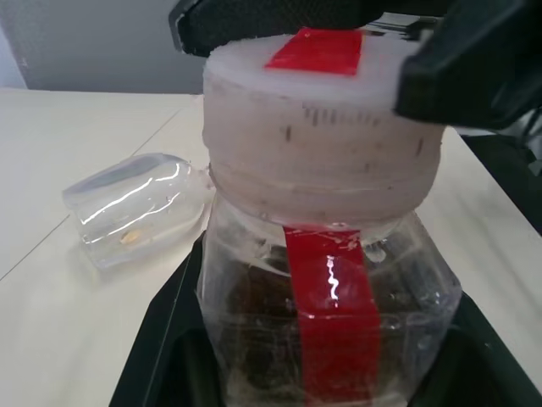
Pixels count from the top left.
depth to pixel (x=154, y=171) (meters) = 0.243
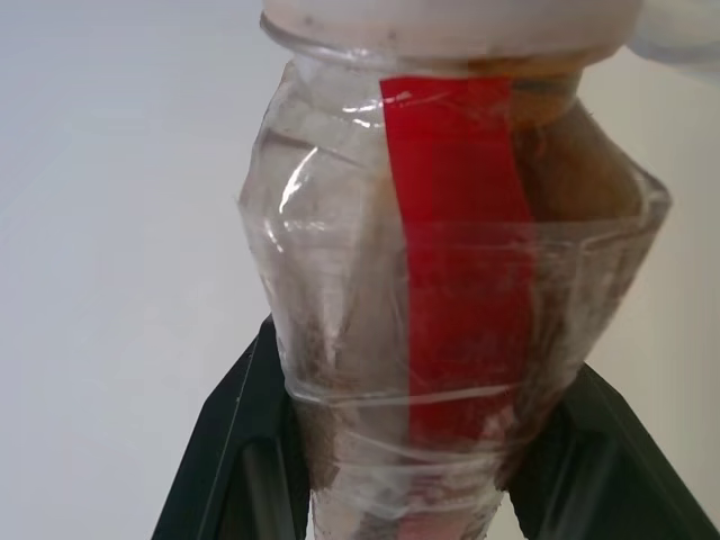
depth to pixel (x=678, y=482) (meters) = 0.062
